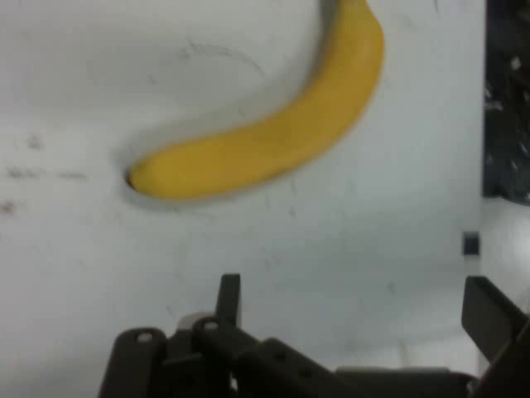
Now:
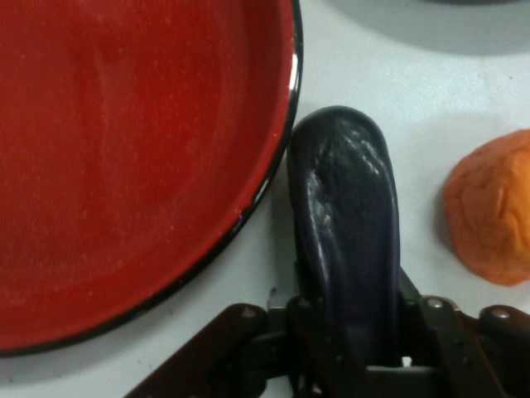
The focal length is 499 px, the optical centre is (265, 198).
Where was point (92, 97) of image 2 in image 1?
out of view
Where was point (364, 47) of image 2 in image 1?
out of view
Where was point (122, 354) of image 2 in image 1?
out of view
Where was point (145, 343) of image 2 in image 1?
out of view
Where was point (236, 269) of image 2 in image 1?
out of view
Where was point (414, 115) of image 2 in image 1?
out of view
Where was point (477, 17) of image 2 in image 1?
out of view
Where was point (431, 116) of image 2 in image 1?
out of view
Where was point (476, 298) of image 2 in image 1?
out of view
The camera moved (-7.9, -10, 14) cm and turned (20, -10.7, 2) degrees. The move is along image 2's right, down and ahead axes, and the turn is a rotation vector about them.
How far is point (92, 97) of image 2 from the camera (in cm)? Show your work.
Match in image 1: out of view, so can't triangulate
Estimated depth ≈ 22.8 cm
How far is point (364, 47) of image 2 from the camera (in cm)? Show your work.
Match in image 1: out of view, so can't triangulate
Estimated depth ≈ 23.5 cm
